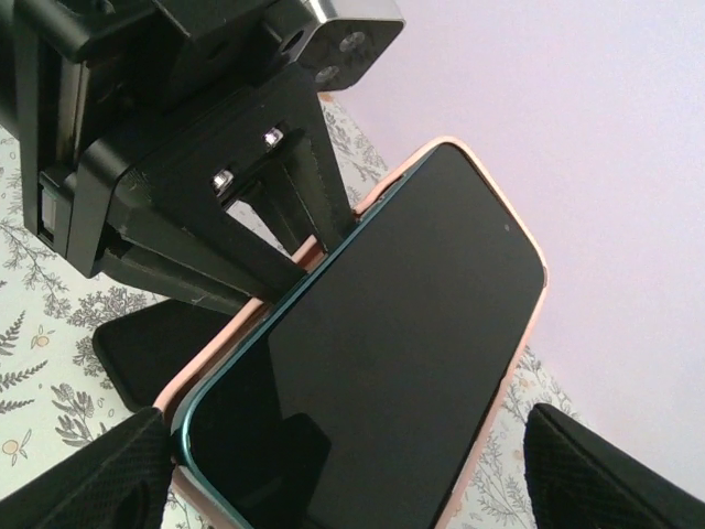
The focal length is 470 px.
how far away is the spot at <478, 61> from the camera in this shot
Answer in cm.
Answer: Approximately 52.6 cm.
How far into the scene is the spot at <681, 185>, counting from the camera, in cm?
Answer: Approximately 41.7 cm.
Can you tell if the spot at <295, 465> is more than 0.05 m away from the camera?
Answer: Yes.
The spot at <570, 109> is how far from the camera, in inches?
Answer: Approximately 18.5 in.
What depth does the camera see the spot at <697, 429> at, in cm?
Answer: Approximately 45.4 cm.
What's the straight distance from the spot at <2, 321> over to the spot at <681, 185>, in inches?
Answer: Approximately 21.7 in.
